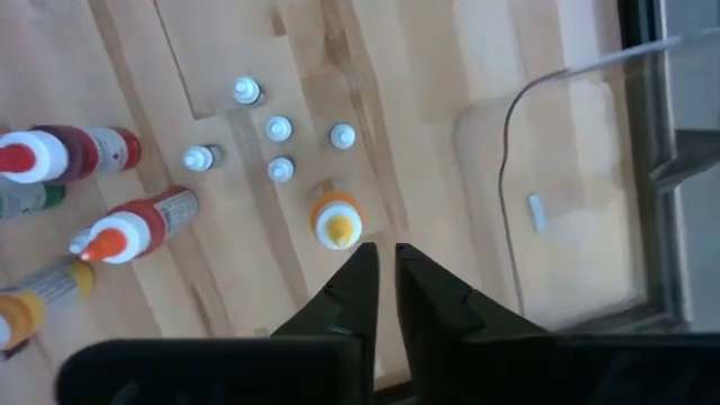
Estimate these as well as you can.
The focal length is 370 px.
| the orange bottle at (334,219) depth estimate | 21.0 cm |
| TCP lateral offset to the orange bottle at (334,219) | 2.4 cm left |
